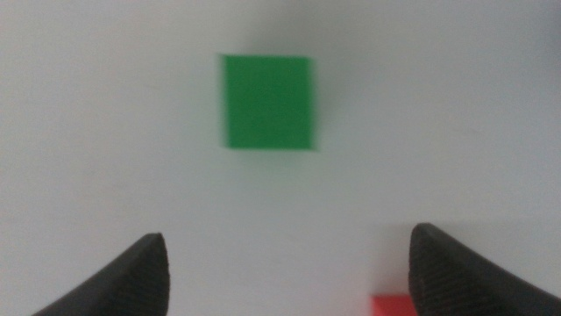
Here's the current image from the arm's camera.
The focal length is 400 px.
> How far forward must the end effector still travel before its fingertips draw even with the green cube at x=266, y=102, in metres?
0.109 m.
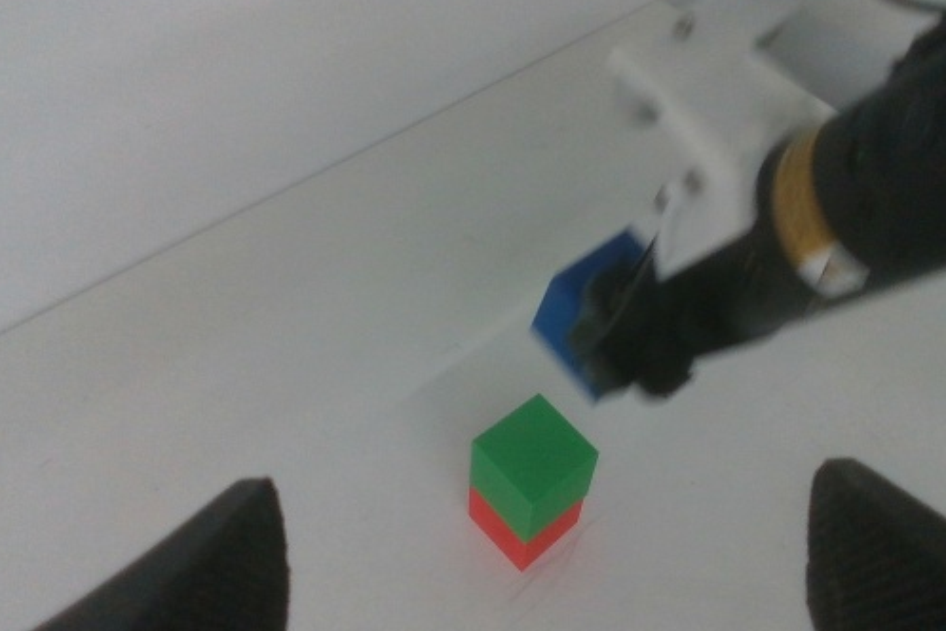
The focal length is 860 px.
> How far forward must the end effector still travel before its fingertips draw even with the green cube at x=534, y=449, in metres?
0.316 m.
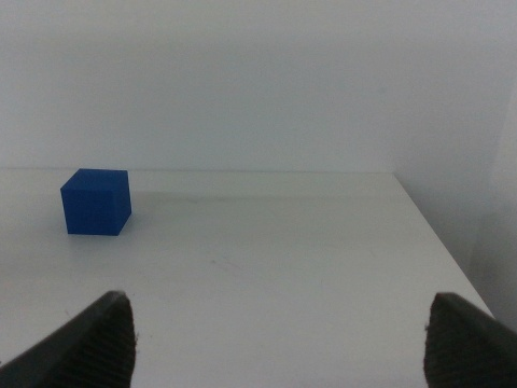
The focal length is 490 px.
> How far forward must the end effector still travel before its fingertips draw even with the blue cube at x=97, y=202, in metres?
0.347 m.
